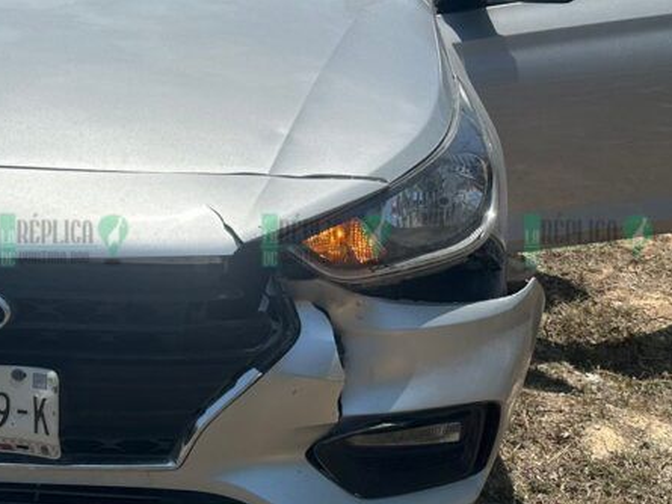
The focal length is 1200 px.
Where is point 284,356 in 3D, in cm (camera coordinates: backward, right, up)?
(-196, -8, -17)

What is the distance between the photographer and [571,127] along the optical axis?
136 inches

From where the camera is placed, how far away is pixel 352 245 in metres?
2.01

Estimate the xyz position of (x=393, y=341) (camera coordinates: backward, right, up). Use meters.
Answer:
(-2.06, 0.09, -0.15)

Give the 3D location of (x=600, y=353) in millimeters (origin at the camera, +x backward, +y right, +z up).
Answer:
(-3806, 800, -312)

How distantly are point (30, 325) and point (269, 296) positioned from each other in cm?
39

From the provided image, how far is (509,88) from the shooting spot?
3369 mm

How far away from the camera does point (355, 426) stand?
205 cm

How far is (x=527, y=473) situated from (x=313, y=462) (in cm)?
102

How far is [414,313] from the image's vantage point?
208 centimetres

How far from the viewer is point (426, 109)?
7.39 feet

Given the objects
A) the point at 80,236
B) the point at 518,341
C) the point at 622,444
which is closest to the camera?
the point at 80,236

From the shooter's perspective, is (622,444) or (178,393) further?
(622,444)

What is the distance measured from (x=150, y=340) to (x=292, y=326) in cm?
23

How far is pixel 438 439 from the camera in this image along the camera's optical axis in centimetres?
219

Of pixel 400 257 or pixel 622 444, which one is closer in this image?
pixel 400 257

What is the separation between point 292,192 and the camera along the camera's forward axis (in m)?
1.98

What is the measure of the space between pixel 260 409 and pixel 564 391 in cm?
171

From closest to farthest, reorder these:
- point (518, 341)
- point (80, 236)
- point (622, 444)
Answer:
point (80, 236) → point (518, 341) → point (622, 444)

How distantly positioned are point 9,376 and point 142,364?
0.71 ft

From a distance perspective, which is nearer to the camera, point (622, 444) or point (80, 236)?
point (80, 236)

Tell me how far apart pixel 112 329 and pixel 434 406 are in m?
0.59

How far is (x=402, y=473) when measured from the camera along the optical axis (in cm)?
216
